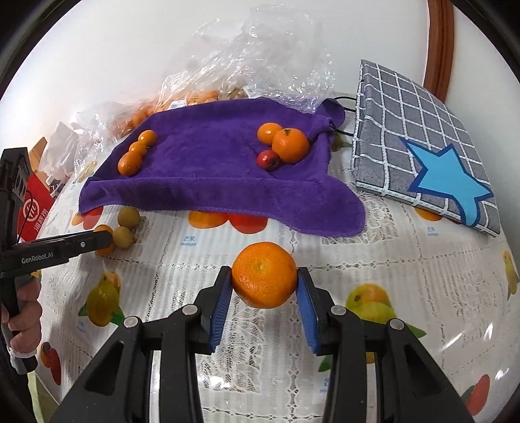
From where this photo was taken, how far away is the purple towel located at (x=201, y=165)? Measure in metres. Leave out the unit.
0.24
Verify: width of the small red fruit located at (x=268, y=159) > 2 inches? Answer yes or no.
No.
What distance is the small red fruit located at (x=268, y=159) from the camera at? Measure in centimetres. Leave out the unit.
21
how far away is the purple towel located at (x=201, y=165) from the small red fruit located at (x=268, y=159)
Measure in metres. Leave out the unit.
0.09
